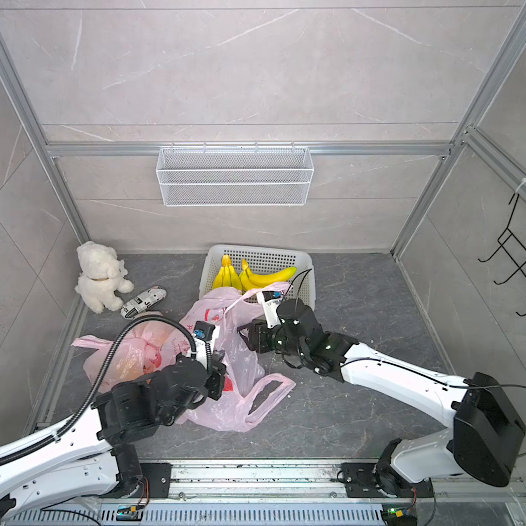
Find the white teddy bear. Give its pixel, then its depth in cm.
(101, 283), 99.4 cm
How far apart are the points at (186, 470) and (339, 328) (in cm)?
60.1
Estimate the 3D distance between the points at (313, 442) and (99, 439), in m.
0.56
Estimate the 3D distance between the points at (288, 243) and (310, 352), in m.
0.69
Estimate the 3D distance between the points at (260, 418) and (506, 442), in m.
0.46
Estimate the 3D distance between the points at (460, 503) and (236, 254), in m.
0.87
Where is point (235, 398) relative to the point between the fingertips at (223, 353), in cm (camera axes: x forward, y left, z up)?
3.1, -2.6, -11.0
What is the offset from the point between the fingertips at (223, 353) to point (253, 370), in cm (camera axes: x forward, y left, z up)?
8.9, -7.2, -6.2
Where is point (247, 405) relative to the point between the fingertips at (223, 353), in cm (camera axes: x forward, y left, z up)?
2.0, -5.3, -12.1
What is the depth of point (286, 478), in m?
0.77
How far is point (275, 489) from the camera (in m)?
0.74
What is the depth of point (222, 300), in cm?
77.0
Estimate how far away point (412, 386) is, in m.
0.48
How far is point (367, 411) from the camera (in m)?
0.86
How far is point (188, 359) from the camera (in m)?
0.51
